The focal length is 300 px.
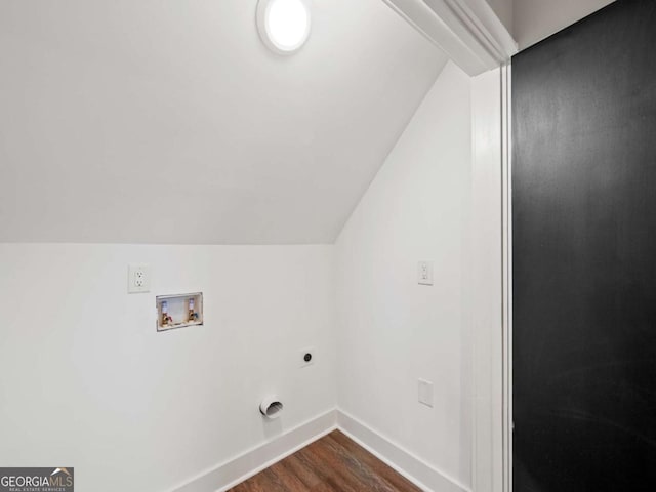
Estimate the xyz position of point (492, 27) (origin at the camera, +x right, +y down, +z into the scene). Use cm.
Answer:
(51, -67, 94)

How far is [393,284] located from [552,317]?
33.3 inches

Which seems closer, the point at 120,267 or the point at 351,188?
the point at 120,267

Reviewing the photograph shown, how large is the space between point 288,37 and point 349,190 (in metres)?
0.87

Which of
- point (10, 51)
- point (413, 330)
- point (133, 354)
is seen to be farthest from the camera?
point (413, 330)

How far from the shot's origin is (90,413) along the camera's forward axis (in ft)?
4.10

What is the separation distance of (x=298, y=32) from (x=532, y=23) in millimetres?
793

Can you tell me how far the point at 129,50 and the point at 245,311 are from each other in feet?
4.08

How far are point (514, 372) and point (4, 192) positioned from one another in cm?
184

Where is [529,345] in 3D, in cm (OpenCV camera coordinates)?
(68, 34, 103)

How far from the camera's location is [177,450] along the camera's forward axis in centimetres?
146

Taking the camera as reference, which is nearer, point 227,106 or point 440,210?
point 227,106

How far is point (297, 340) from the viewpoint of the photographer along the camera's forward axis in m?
1.94

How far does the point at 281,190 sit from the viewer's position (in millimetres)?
1590

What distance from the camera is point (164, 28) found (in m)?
0.93

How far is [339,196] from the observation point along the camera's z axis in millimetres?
1827

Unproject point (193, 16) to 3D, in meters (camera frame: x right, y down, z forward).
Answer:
(-0.42, -0.71, 0.95)

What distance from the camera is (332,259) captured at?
2.15 meters

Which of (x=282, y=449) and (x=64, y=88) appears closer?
(x=64, y=88)

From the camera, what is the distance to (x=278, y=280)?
1.85 m

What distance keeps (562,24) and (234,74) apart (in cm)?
109

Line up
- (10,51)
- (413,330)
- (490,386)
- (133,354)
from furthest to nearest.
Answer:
(413,330) > (133,354) > (490,386) > (10,51)

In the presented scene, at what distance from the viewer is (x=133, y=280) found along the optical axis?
1.34 meters
